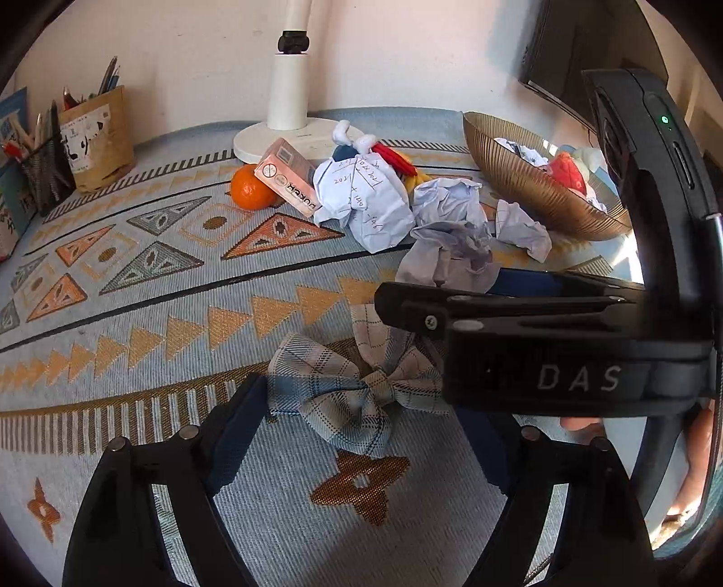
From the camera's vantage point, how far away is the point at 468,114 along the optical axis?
0.290 m

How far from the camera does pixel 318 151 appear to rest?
0.806ft

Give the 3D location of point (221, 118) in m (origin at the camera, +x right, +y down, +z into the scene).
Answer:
(-0.191, -0.256, 0.292)

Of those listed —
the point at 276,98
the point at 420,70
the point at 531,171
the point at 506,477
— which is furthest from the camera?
the point at 420,70

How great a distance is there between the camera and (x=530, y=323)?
5.5 cm

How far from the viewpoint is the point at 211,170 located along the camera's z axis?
23.5cm

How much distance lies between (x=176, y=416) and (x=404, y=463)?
107mm

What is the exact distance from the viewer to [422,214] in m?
0.174

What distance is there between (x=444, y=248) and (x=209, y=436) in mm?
128

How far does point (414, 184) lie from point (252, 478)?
20.7cm

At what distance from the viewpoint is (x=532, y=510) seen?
4.1cm

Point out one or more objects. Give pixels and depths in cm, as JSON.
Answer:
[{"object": "bow", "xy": [357, 398], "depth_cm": 11.1}, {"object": "box", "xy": [289, 179], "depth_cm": 17.3}]

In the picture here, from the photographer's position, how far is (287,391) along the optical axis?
111mm

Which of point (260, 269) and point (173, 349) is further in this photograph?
point (260, 269)

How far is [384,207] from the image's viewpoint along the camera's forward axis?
0.526 feet

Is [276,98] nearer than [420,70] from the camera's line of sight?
Yes

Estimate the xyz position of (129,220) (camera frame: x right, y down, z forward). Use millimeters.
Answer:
(-203, -72, 177)

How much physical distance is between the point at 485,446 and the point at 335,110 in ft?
1.444
